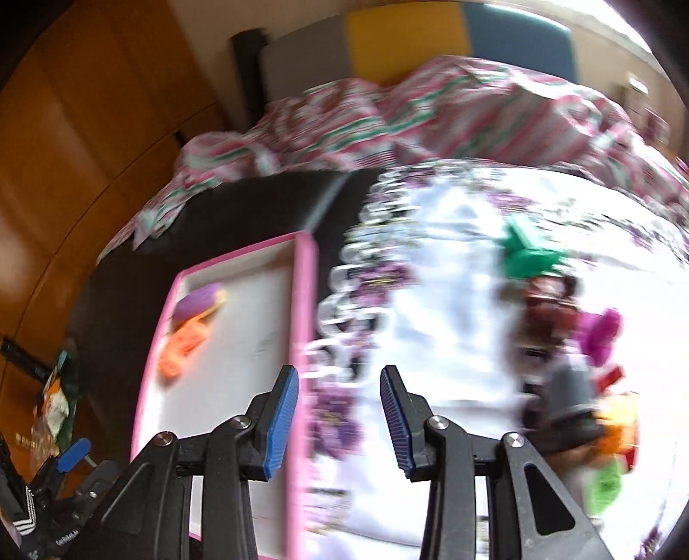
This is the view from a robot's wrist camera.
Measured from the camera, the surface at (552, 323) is 15.4 cm away.
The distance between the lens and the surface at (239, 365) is 23.4 cm.
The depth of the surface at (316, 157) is 48.0 cm.
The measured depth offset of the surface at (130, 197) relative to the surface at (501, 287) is 58.2 cm.
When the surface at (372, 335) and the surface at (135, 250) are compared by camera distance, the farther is the surface at (135, 250).
